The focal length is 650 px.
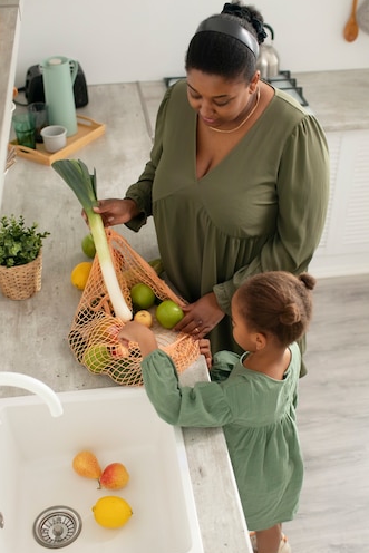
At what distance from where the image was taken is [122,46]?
9.54 feet

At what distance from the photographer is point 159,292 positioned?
172 cm

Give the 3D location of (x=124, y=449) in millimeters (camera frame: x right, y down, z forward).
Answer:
(-150, 432, 1600)

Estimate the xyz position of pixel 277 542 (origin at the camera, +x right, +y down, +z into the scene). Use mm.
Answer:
(275, 790, 1903)

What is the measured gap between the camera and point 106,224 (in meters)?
1.79

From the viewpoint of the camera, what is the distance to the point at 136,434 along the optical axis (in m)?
1.58

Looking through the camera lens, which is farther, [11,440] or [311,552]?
[311,552]

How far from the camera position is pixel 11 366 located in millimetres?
1546

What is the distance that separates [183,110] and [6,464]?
0.94 m

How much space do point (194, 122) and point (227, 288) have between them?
423mm

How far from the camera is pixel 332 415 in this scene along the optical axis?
2661 mm

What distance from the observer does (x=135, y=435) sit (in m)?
1.58

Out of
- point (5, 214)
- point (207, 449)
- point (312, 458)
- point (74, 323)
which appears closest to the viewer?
point (207, 449)

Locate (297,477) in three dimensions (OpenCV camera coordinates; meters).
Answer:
(0.29, 0.51, 1.64)

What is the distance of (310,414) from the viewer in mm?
2662

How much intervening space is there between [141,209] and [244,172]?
1.45 feet

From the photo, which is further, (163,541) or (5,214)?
(5,214)

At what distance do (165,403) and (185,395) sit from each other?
0.05 meters

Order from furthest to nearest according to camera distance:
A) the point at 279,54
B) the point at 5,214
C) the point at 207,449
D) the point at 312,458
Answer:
the point at 279,54, the point at 312,458, the point at 5,214, the point at 207,449

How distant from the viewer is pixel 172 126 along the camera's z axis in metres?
1.64

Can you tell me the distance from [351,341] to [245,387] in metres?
1.80

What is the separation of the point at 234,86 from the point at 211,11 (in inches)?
66.6
